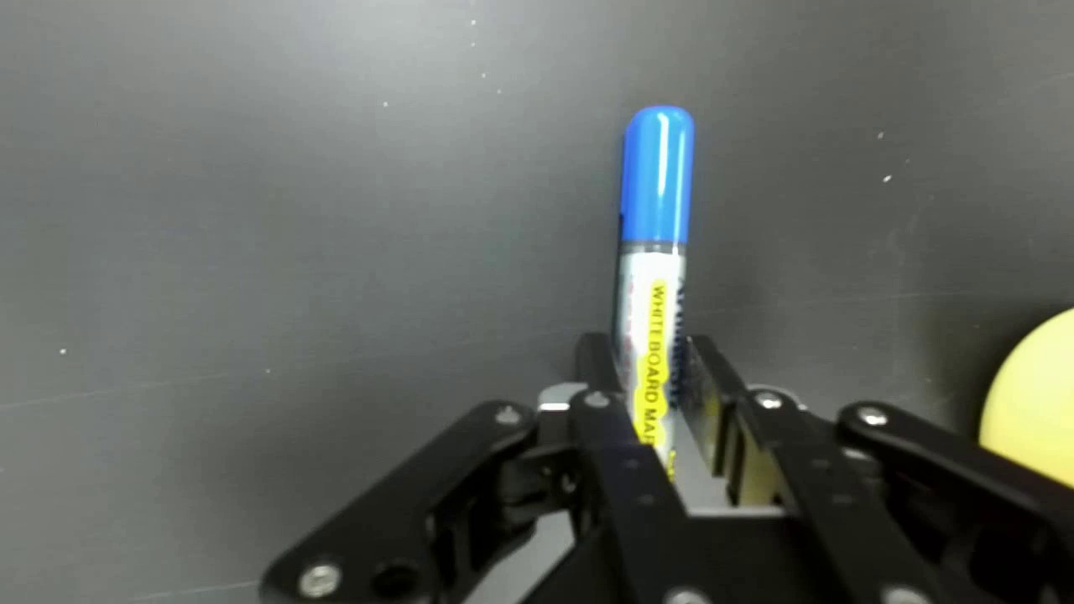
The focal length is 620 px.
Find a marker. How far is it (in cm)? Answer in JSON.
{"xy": [658, 148], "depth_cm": 16.6}
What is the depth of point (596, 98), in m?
0.177
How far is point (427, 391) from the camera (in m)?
0.175
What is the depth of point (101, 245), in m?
0.164
